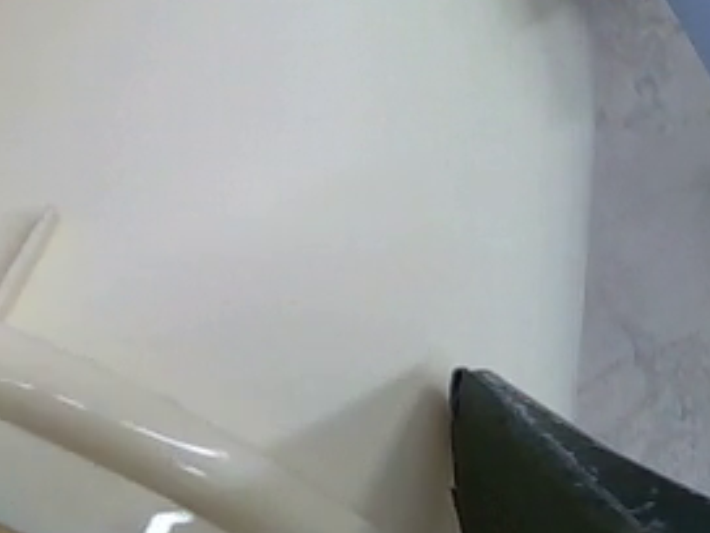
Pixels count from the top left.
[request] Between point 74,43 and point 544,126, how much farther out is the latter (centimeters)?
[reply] 6.3
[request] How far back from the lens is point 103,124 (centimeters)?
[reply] 13.2
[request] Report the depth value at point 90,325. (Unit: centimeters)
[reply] 11.5
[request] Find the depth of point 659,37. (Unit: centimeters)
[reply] 69.5
